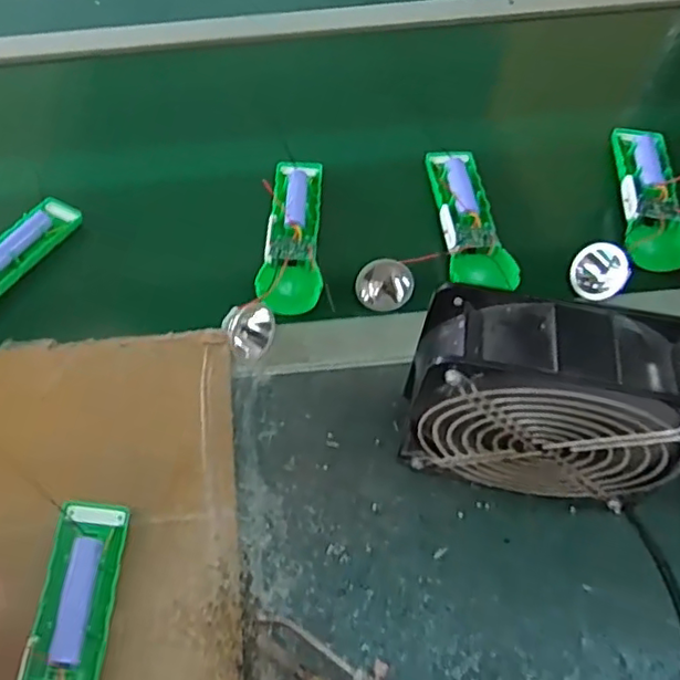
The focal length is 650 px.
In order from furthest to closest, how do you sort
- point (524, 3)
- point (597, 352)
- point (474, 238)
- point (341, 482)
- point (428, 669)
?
point (524, 3)
point (474, 238)
point (341, 482)
point (428, 669)
point (597, 352)

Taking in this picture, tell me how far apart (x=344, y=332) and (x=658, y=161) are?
0.995 feet

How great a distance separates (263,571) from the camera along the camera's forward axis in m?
0.418

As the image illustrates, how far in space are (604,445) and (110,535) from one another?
0.280m

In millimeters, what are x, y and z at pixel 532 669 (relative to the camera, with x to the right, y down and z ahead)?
(103, 179, 404)

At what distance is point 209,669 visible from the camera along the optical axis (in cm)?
38.2

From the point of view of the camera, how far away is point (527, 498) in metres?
0.448

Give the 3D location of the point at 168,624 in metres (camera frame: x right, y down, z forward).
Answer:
(-0.102, 0.164, 0.391)

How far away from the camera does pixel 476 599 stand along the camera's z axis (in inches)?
16.58

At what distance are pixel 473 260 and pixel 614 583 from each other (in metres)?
0.238

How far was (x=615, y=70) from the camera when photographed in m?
0.807

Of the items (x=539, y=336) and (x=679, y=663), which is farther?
(x=679, y=663)

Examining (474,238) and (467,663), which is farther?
(474,238)

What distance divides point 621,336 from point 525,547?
156 mm

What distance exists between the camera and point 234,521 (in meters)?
0.425

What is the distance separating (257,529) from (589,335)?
23.1 centimetres

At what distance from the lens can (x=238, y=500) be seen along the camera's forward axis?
43.5 centimetres

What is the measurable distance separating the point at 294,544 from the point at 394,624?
0.072 m

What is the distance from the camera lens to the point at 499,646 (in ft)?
1.343

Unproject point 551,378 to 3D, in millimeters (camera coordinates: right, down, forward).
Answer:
(101, 17, 341)

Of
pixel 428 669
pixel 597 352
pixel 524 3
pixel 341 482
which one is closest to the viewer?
pixel 597 352

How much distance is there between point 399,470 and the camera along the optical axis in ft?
1.502

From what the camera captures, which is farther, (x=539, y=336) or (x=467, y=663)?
(x=467, y=663)
